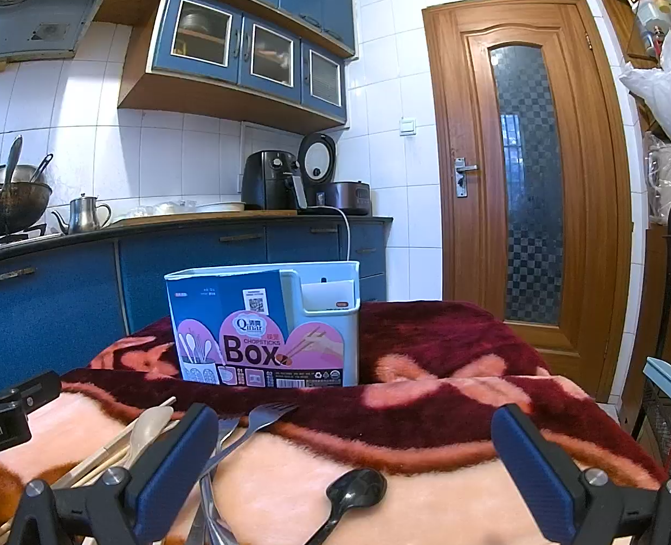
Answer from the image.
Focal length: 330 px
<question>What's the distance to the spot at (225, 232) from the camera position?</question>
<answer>88.1 cm</answer>
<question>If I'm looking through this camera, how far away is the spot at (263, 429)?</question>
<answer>21.4 cm</answer>
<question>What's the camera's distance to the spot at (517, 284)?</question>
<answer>127.8 cm</answer>
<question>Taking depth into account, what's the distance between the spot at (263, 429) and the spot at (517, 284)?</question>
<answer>135.4 cm</answer>
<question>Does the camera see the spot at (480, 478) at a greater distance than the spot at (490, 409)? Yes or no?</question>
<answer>No</answer>
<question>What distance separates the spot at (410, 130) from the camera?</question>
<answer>149.0 cm</answer>
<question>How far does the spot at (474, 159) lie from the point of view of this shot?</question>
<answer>131.1 cm</answer>
